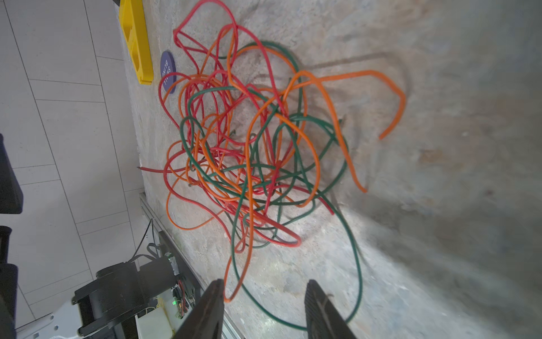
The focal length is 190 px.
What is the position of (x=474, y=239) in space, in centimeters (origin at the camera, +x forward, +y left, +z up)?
(7.8, -8.7, -2.3)

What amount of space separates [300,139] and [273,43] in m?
0.064

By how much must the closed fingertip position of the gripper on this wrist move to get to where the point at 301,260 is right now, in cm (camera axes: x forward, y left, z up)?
(5.7, -3.1, -1.0)

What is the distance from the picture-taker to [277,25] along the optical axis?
0.125m

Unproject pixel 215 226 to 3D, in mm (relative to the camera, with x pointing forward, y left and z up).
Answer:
(259, 64, -59)

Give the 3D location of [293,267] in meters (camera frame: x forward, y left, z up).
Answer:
(0.161, -0.026, -0.070)

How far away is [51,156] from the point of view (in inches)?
18.50

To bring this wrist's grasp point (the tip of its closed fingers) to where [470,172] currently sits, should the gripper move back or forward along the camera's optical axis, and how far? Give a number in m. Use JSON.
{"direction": "back", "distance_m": 0.020}

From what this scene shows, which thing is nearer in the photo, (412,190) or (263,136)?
(412,190)

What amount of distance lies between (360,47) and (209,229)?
255mm

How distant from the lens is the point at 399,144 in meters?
0.089

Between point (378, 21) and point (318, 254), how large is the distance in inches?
5.10

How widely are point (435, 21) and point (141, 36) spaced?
369 mm

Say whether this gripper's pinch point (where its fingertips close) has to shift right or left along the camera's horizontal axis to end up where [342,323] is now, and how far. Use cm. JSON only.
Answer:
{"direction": "right", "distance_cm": 2.7}

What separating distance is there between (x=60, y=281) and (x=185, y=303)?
467 mm

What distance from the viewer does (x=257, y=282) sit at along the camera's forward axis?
0.678 feet

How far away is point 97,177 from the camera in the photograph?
0.543 meters

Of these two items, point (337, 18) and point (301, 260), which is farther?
point (301, 260)

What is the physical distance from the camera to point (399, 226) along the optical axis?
9.7 cm

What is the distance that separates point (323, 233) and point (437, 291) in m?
0.060

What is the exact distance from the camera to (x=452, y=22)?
0.231 feet

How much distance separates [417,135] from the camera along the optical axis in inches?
3.31

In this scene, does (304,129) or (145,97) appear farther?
(145,97)

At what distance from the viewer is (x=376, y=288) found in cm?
11.2

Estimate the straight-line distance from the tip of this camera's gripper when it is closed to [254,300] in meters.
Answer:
0.144

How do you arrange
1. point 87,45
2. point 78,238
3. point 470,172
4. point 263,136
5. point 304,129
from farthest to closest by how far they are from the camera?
point 78,238 > point 87,45 > point 263,136 > point 304,129 > point 470,172

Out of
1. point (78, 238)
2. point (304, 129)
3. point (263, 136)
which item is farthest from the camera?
point (78, 238)
